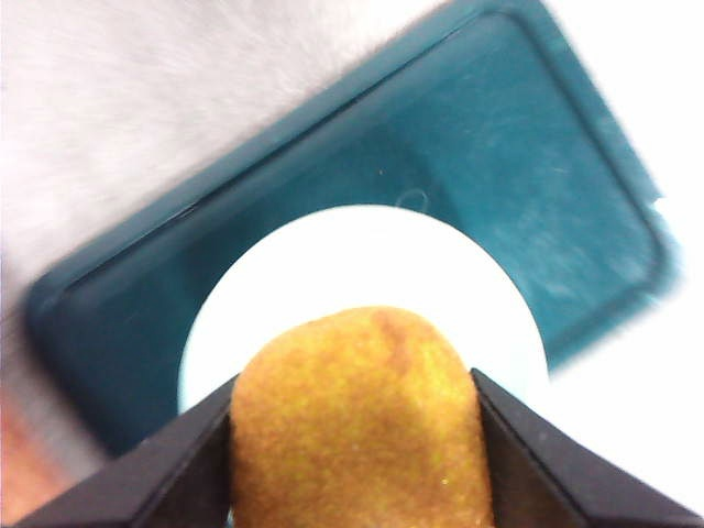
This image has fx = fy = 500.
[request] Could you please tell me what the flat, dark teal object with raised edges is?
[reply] A tray
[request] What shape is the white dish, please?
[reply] Round
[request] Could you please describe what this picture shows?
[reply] A rough-looking orange-yellow object is at the gripper's dark jaws, in front of a round white dish on a dark teal tray.
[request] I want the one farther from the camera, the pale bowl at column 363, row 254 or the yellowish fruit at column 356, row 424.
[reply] pale bowl
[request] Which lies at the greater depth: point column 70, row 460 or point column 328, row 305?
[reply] point column 70, row 460
